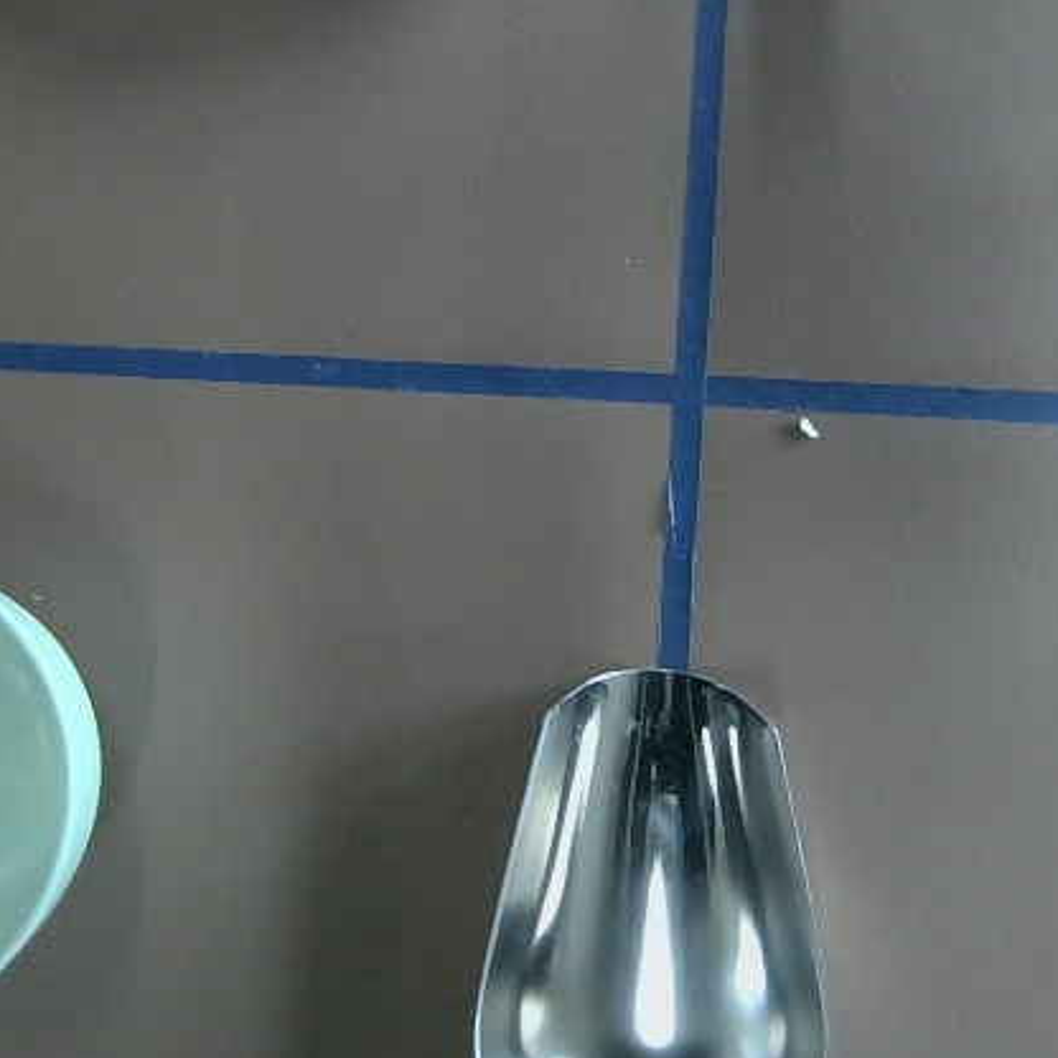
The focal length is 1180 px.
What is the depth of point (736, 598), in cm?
37.2
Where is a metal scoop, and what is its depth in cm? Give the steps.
Location: (652, 932)
Edge pixels: (507, 871), (804, 871)
Apparent size = 804 - 507 = 297 px
True size ≈ 8.7 cm
Distance = focal length × true size / apparent size = 1180 × 8.7 / 297 = 34.6 cm
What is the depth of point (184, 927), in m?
0.381
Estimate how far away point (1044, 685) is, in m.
0.361
